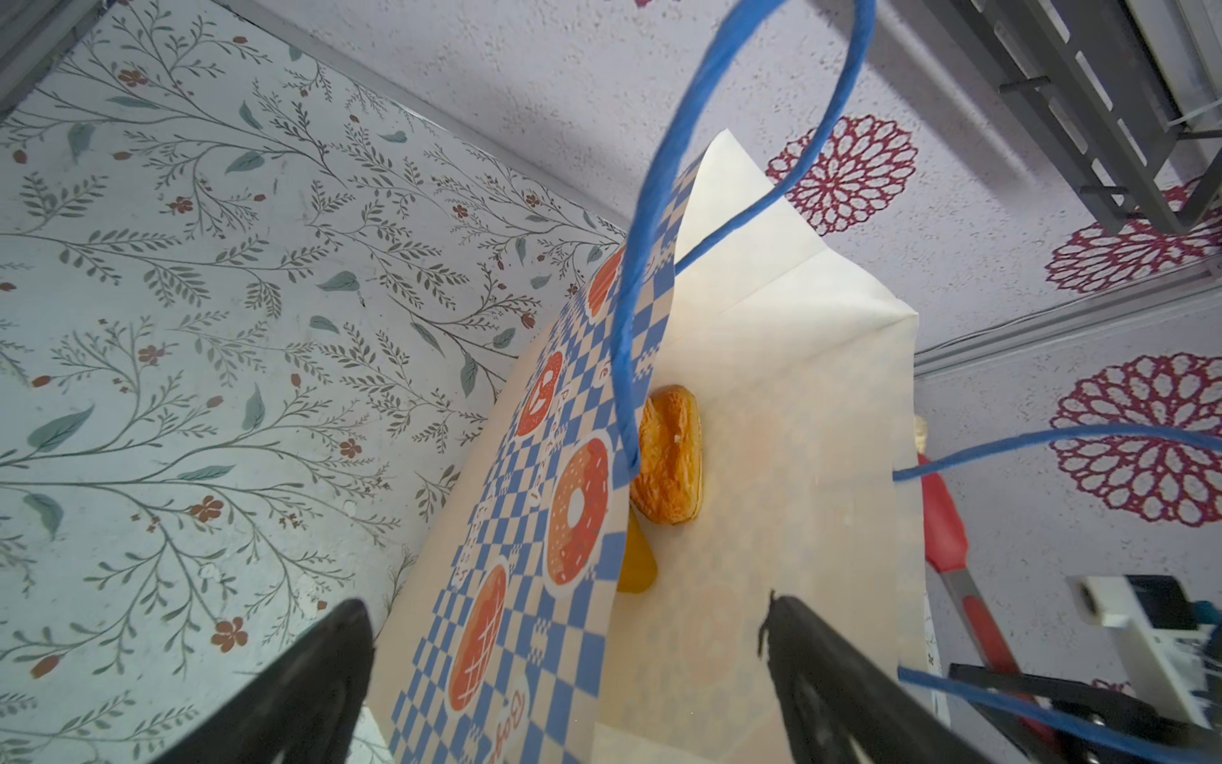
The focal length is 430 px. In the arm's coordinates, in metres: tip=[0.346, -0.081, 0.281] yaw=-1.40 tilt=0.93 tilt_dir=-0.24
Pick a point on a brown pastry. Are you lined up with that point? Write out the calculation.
Brown pastry: at (668, 486)
Where the gripper would land if it went straight down: (393, 576)
Error right in the picture ≈ 0.170 m
Error up in the picture ≈ 0.057 m
Picture right, in the arm's axes = (cos(yaw), sin(yaw)) = (cos(-1.40), sin(-1.40)) = (0.170, -0.985)
Picture up, in the arm's axes = (-sin(yaw), cos(yaw)) = (0.985, 0.170)
Move = error right · picture right + error up · picture up = 0.170 · (0.170, -0.985) + 0.057 · (0.985, 0.170) = (0.085, -0.158) m
Goal = tip + move = (0.346, -0.081) + (0.085, -0.158) = (0.431, -0.239) m
Length of the move = √(0.085² + (-0.158)²) = 0.179 m
Lined up (within 0.02 m)? 0.179 ≥ 0.02, so no
